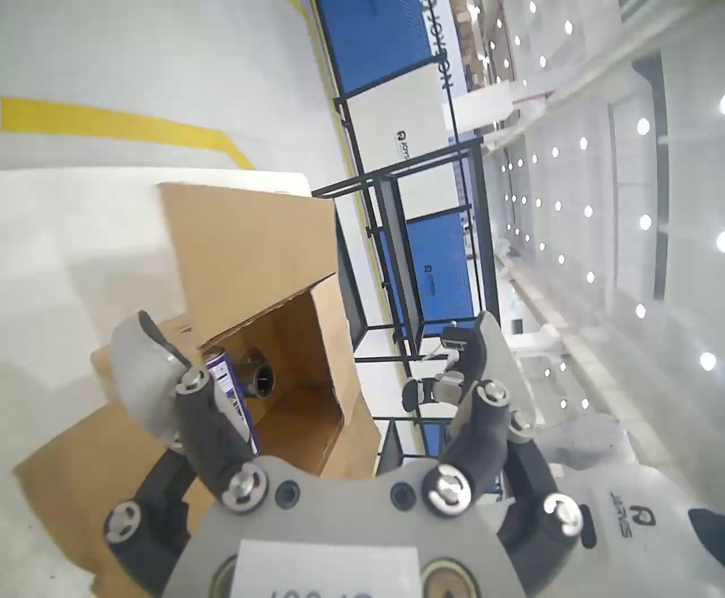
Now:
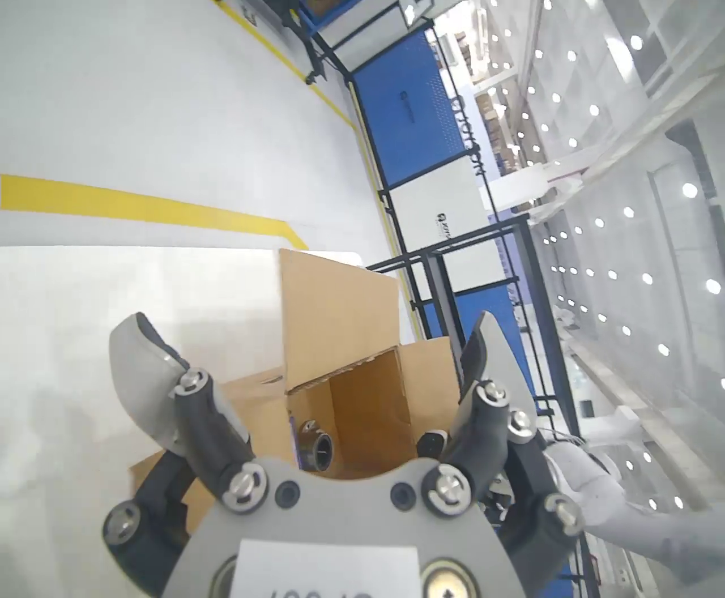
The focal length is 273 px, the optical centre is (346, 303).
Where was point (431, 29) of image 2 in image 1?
out of view
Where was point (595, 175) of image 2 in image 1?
[559, 100]
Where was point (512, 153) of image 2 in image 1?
[482, 65]
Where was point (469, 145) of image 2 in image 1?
[436, 51]
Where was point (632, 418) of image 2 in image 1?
[554, 335]
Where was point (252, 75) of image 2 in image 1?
out of view
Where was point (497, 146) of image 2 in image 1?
[467, 55]
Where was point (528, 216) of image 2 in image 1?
[482, 140]
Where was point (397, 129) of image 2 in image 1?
[358, 22]
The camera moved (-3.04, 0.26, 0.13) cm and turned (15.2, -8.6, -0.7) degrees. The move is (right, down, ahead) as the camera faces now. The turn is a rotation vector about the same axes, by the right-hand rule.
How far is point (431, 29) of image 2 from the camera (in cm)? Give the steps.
Match in image 1: out of view, so can't triangulate
Depth by eye ≈ 275.9 cm
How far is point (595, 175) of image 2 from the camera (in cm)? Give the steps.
Match in image 1: (559, 100)
Lens distortion: too large to triangulate
Depth by eye ≈ 351.8 cm
